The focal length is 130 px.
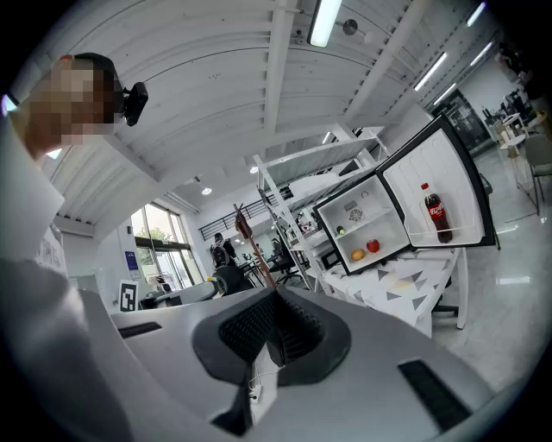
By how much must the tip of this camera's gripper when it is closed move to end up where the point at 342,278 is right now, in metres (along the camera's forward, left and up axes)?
(0.621, -0.417, -0.302)

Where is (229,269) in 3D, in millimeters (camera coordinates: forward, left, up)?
(919, 355, -364)

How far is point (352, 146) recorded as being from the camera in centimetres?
158.2

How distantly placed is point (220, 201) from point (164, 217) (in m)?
2.997

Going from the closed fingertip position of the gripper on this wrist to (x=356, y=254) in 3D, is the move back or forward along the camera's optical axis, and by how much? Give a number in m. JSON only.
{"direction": "forward", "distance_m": 0.613}

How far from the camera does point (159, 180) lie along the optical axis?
1.559 meters

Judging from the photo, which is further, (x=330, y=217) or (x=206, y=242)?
(x=206, y=242)

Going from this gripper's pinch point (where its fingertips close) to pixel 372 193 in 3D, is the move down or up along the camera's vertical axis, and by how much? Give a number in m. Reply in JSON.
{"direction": "up", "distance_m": 0.237}

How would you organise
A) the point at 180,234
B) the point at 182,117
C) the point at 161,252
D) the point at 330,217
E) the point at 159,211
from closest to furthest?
the point at 330,217
the point at 182,117
the point at 161,252
the point at 159,211
the point at 180,234

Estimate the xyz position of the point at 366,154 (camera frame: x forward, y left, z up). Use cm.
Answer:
(198.0, -164.3, 124.4)

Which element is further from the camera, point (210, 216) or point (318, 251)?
point (210, 216)

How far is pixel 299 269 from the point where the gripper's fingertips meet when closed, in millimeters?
1578

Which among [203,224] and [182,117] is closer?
[182,117]

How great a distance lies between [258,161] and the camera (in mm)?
1181

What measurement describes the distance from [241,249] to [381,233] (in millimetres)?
6202

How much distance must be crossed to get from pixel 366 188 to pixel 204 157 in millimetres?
2102

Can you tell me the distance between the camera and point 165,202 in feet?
15.585

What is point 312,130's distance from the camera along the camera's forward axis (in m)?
2.090

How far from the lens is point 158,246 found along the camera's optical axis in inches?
139.61

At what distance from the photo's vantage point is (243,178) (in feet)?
20.683

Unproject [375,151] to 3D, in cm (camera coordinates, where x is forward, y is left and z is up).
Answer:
(346.8, -331.3, 235.5)

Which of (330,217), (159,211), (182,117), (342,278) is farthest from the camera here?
(159,211)

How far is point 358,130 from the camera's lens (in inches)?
149.92

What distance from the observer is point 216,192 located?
251.71 inches

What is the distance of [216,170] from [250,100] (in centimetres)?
424.6

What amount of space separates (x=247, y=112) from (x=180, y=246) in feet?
18.898

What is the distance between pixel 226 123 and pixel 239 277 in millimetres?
1952
